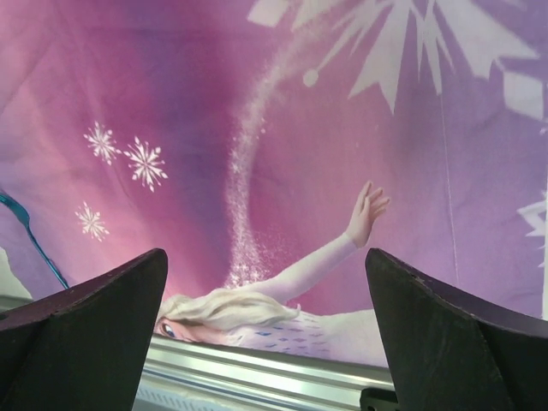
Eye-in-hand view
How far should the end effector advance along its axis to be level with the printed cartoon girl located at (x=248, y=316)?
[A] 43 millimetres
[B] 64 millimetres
A
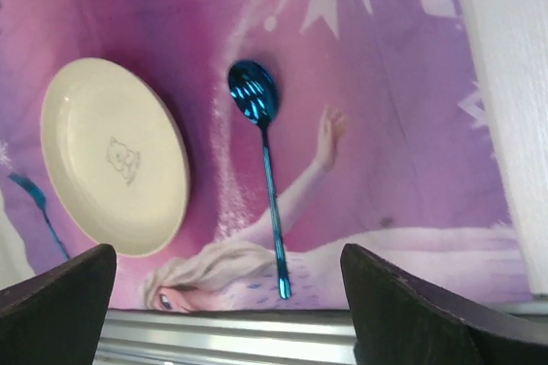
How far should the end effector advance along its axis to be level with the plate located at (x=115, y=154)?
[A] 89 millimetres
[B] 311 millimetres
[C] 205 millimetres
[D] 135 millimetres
C
